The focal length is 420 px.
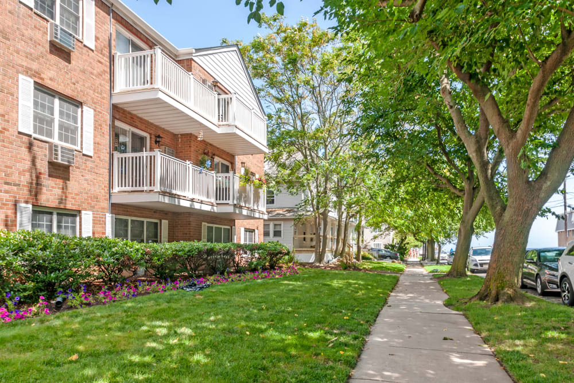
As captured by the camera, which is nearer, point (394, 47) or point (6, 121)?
point (394, 47)

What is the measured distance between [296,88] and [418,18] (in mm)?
16119

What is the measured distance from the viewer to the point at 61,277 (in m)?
7.91

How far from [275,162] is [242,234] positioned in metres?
6.65

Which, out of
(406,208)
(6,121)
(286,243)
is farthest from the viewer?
(286,243)

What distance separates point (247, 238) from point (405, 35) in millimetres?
15865

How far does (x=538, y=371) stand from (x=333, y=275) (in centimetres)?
1155

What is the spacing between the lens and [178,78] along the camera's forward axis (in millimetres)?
13273

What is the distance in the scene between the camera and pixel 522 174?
8812 mm

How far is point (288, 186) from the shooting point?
22.8 metres

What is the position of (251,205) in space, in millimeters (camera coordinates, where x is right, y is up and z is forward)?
(-1493, -597, 17609)

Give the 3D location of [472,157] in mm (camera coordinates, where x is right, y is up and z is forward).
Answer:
(4639, 846, 10570)

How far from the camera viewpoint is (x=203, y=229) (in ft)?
55.1

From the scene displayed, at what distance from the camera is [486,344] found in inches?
231

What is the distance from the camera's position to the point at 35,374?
4.07 metres

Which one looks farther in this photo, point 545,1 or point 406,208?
point 406,208

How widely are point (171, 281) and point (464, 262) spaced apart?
476 inches

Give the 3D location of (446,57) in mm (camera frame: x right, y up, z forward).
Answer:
(2530, 2117, 6695)

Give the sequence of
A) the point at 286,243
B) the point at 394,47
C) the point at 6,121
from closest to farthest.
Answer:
the point at 394,47 < the point at 6,121 < the point at 286,243

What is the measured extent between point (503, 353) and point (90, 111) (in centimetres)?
1084

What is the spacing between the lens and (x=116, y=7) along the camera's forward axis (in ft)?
41.0

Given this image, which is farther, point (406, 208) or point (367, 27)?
point (406, 208)

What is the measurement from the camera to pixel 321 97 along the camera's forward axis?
23922mm
